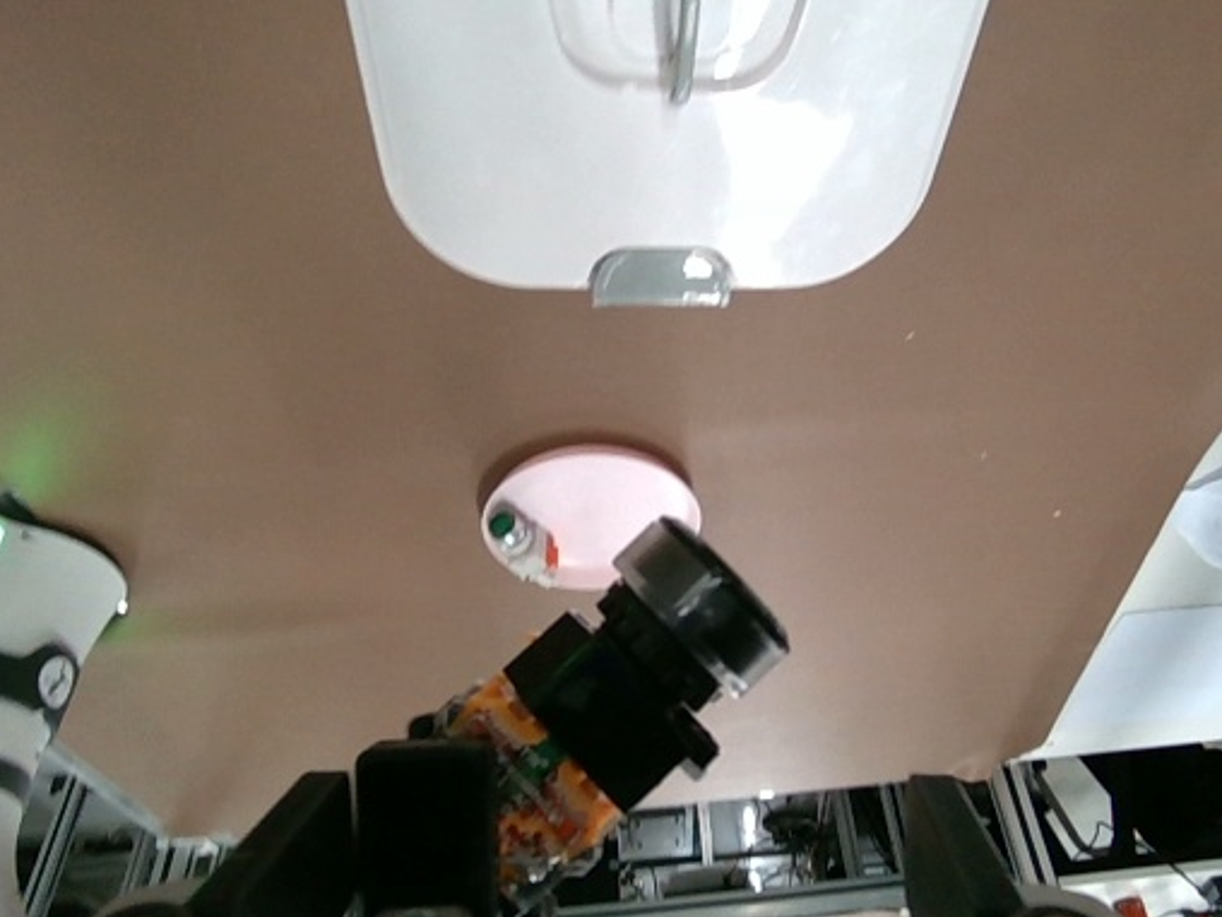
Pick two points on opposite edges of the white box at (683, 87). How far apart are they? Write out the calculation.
Actual span ≈ 23.4 cm
Edge pixels: (364, 87), (961, 87)
Span in the image = 961 - 364 = 597 px
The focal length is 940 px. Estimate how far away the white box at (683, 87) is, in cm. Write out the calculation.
Depth = focal length × actual span / span in the image = 940 × 23.4 / 597 = 36.8 cm
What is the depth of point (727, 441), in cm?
74.3
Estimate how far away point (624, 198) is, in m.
0.396
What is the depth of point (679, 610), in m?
0.197
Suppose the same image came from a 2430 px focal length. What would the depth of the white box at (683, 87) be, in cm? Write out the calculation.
Depth = focal length × actual span / span in the image = 2430 × 23.4 / 597 = 95.2 cm
